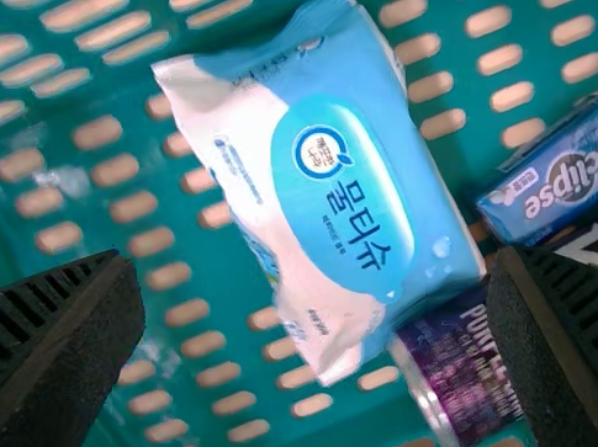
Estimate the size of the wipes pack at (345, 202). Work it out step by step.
Actual span ≈ 12.5 cm
Endpoints: (261, 46), (407, 316)
Span in pixels = √((407 - 261)² + (316 - 46)²) = 307 px
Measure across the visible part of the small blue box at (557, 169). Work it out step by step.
Actual span ≈ 3.8 cm
Endpoints: (536, 143), (588, 209)
Span in pixels = √((588 - 536)² + (209 - 143)²) = 84 px
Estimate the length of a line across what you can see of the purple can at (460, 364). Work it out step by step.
Actual span ≈ 5.2 cm
Endpoints: (433, 310), (494, 433)
Span in pixels = √((494 - 433)² + (433 - 310)²) = 137 px
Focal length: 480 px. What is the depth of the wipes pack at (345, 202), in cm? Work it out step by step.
Distance = focal length · actual span / span in pixels = 480 · 12.5 / 307 = 19.5 cm
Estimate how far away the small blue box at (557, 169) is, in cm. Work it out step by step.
Distance = focal length · actual span / span in pixels = 480 · 3.8 / 84 = 21.7 cm
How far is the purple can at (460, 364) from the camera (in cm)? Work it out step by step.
Distance = focal length · actual span / span in pixels = 480 · 5.2 / 137 = 18.2 cm
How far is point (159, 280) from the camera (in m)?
0.225
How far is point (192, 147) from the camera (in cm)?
17.7
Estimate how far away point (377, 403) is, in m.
0.248
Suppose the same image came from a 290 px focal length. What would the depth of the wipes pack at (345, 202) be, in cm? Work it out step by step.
Distance = focal length · actual span / span in pixels = 290 · 12.5 / 307 = 11.8 cm
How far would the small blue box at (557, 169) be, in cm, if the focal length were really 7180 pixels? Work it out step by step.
Distance = focal length · actual span / span in pixels = 7180 · 3.8 / 84 = 324.8 cm
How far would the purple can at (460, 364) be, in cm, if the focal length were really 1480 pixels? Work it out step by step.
Distance = focal length · actual span / span in pixels = 1480 · 5.2 / 137 = 56.2 cm
